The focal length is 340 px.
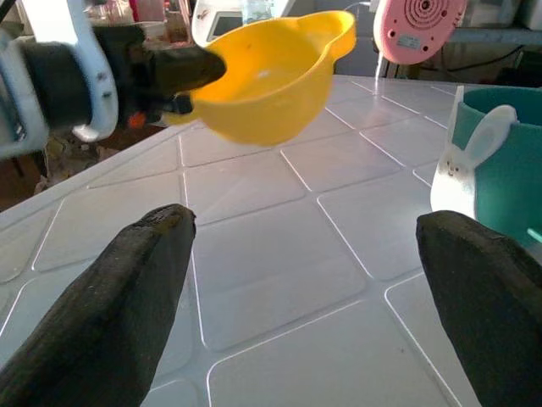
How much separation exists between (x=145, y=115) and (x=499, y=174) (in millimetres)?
200

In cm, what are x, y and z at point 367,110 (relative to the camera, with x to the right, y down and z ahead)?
(14.1, -12.7, 50.0)

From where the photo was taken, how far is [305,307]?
0.201m

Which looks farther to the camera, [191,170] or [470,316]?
[191,170]

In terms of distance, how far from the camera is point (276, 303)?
0.672ft

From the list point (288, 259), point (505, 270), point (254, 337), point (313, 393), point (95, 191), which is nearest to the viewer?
point (505, 270)

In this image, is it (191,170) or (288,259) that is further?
(191,170)

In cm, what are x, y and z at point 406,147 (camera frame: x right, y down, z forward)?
(15.2, -5.6, 38.4)

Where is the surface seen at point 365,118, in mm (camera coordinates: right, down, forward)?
(129, -110, 472)

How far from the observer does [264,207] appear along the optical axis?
290mm

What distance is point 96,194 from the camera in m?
0.317

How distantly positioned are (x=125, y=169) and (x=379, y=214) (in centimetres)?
25.9

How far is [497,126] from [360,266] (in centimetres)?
11.3

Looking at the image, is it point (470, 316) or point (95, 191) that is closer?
point (470, 316)

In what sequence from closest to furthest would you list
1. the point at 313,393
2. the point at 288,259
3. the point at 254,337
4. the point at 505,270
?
the point at 505,270 < the point at 313,393 < the point at 254,337 < the point at 288,259

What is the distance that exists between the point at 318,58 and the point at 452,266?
0.222 meters

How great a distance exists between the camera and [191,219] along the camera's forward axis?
0.099 m

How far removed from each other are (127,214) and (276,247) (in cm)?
13.2

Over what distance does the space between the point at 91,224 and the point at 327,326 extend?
202 millimetres

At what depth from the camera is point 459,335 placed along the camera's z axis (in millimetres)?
80

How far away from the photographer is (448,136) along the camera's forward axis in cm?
22.6

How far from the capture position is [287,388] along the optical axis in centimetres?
16.2

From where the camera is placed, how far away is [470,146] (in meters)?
0.203
